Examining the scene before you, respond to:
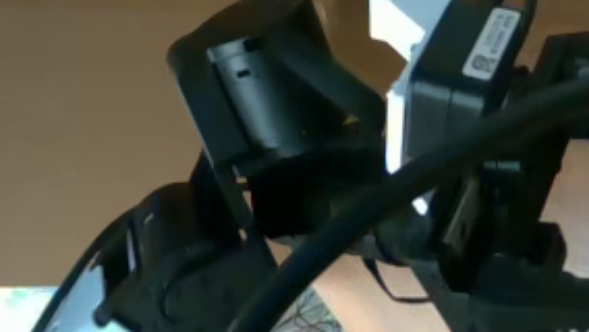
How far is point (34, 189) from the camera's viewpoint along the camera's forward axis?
0.860 m

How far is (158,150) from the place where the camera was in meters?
0.889

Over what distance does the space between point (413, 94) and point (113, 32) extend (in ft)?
2.215

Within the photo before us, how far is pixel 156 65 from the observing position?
85.3 centimetres

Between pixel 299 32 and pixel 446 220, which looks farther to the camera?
pixel 299 32

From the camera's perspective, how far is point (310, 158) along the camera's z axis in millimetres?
309

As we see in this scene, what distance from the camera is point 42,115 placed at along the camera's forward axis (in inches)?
32.79

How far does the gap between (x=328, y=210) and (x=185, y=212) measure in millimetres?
72

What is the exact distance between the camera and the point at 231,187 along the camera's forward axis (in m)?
0.303

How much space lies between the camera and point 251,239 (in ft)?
0.993

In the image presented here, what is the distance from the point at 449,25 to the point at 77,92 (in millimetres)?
697

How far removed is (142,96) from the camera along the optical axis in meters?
0.860

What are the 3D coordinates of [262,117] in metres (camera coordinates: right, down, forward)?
(-0.015, -0.021, 0.292)

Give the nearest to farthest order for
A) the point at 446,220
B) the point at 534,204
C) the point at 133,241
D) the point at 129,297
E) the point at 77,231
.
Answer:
the point at 446,220 → the point at 534,204 → the point at 129,297 → the point at 133,241 → the point at 77,231

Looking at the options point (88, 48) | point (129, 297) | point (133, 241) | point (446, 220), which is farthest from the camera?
point (88, 48)

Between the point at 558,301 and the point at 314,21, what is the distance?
0.151 m

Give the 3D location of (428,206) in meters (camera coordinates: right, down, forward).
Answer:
(0.049, 0.015, 0.260)

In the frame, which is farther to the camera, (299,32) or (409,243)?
(299,32)

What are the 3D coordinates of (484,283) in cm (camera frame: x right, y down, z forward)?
(6.1, 3.9, 23.0)

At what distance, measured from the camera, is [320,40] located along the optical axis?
0.303 m

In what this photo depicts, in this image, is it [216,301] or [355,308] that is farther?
[355,308]

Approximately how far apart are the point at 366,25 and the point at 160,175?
328 mm

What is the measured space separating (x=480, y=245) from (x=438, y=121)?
0.067 metres
